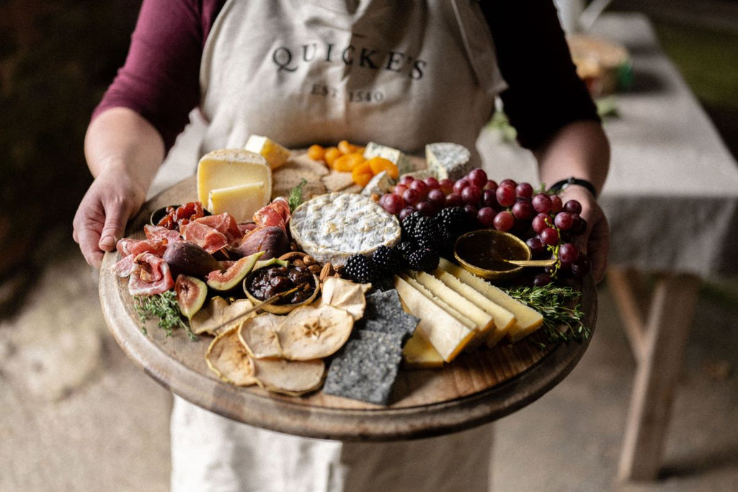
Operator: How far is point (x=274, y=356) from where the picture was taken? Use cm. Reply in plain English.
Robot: From the viewpoint of this photo, point (x=274, y=356) is 83.8 cm away.
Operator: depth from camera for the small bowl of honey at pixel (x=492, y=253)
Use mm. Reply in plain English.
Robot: The small bowl of honey at pixel (x=492, y=253) has a depth from the camera of 979 mm.
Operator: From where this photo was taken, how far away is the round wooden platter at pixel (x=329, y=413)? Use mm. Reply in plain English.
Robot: From where the picture was taken, the round wooden platter at pixel (x=329, y=413) is about 808 mm away.
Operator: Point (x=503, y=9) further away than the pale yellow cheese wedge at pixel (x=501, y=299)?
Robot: yes
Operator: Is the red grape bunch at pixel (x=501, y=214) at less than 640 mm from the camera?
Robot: no
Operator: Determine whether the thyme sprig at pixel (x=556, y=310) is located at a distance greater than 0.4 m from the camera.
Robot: yes
